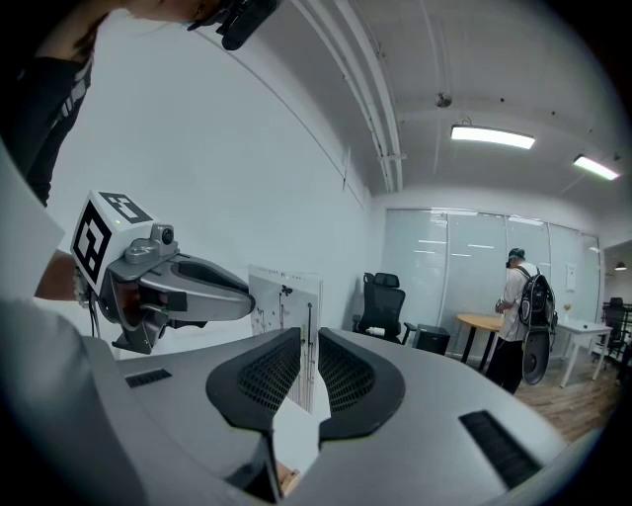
How far apart, point to point, are point (430, 334) and point (351, 133)?
a. 2.74 meters
b. 5.57 meters
c. 1.35 meters
Answer: a
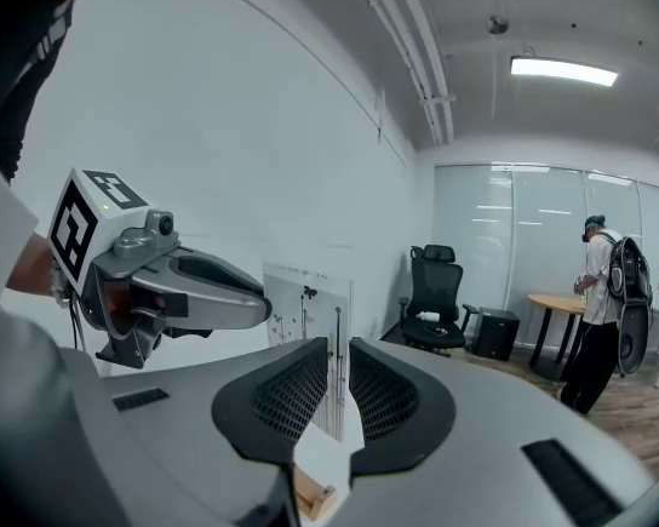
How far apart, point to point, are point (447, 184) and point (314, 162)?
a. 3.35 meters
b. 2.03 meters
Answer: b
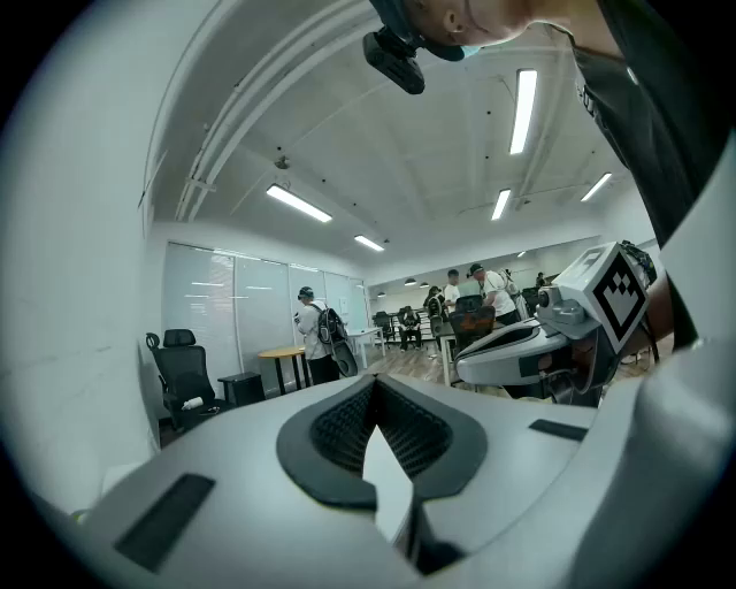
How far apart, point to point, are point (451, 201) and point (404, 229)?
a. 1.59 meters
b. 2.48 meters
Answer: a
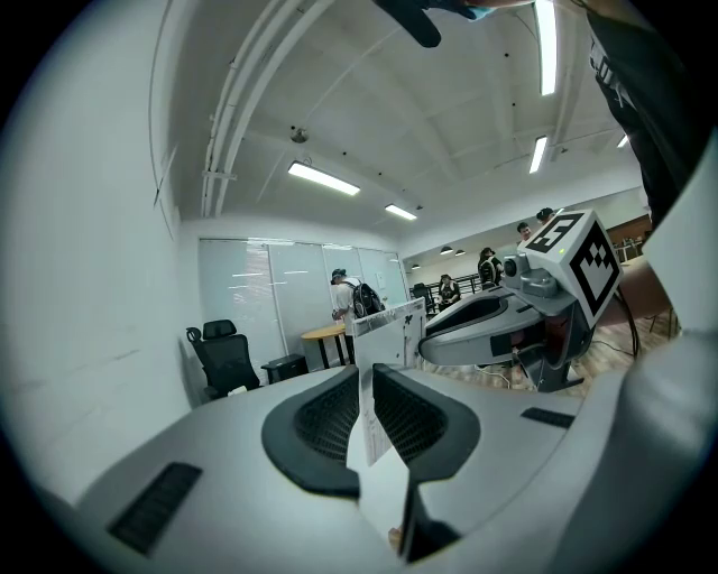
How far apart, point to point, are point (330, 215) and point (276, 181)?
a. 1.97 meters
b. 2.93 meters
c. 1.32 meters
d. 0.89 meters
Answer: c
